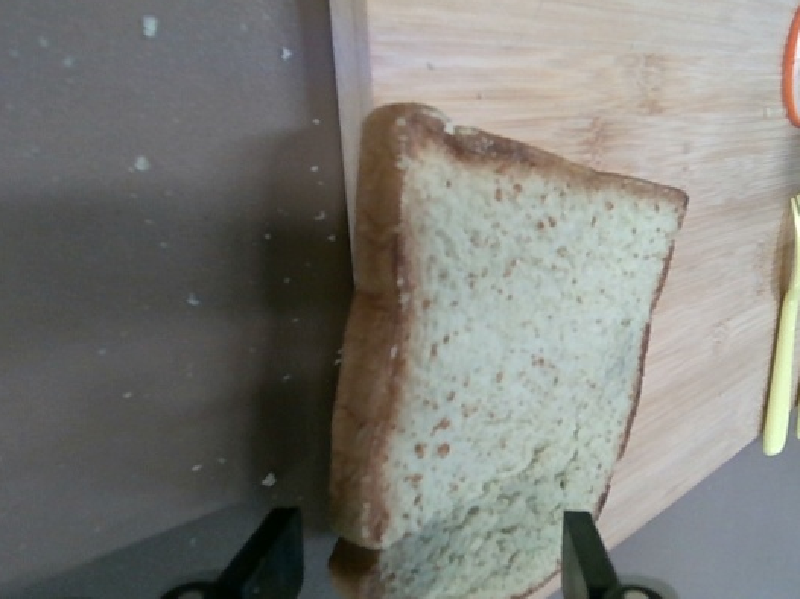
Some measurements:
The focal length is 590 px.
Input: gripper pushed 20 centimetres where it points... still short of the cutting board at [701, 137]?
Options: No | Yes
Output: No
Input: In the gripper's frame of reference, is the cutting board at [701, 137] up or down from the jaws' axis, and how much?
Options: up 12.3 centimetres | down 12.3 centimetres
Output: up 12.3 centimetres
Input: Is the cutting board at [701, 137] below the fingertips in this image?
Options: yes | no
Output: no
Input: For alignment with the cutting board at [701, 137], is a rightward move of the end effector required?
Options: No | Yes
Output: Yes
